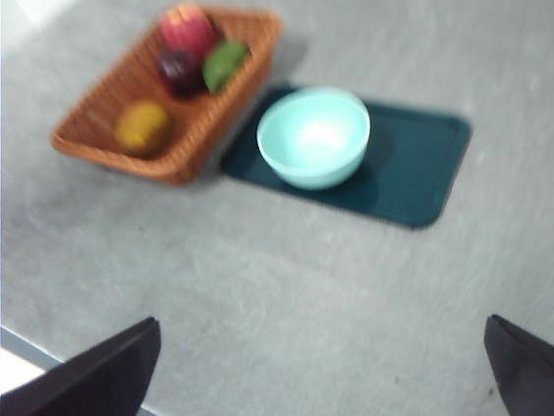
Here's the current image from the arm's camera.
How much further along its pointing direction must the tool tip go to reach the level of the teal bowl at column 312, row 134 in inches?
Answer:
16.2 inches
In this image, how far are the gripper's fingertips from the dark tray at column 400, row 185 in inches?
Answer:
14.5 inches
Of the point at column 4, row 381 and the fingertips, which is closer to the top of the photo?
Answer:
the fingertips
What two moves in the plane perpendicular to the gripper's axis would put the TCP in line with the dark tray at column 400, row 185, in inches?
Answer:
3.3 inches to the right; 2.4 inches down
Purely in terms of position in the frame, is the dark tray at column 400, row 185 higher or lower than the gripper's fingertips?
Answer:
higher
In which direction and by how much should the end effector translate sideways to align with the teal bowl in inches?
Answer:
0.4 inches to the left
